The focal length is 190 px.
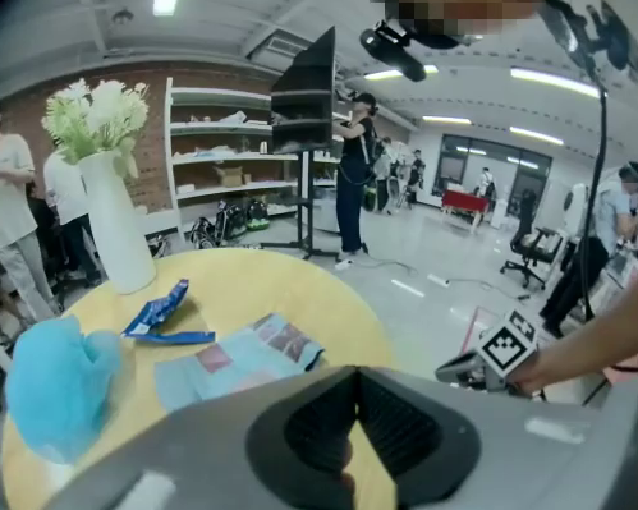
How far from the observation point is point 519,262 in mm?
2123

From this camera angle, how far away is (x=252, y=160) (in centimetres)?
300.8

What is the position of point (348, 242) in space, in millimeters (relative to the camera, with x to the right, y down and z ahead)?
(305, -138, 2005)

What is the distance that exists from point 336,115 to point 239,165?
190.3 centimetres

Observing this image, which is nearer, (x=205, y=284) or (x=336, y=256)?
(x=205, y=284)

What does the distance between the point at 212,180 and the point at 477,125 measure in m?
6.844

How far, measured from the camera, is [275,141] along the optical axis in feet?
5.992

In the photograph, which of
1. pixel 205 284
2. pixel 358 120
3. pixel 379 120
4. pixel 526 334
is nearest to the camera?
pixel 526 334

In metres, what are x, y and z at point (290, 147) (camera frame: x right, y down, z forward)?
(-0.256, -0.907, 1.553)

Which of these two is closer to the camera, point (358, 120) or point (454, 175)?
point (358, 120)

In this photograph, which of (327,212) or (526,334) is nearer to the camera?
(526,334)

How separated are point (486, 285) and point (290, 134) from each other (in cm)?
238.6

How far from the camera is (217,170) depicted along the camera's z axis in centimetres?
246.6

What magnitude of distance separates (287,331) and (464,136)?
7.116 meters

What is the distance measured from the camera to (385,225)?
3.227 meters

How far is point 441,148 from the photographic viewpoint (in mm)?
4959

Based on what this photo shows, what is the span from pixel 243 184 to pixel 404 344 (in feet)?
9.078

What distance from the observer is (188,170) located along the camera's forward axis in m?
2.457

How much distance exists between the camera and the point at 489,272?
1798 millimetres

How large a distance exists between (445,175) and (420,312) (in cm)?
583.5

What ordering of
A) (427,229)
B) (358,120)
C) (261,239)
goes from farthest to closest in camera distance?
(427,229) → (261,239) → (358,120)

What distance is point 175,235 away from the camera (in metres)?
2.538

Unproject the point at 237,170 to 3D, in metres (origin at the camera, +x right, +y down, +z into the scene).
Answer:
(-1.109, -1.125, 2.463)
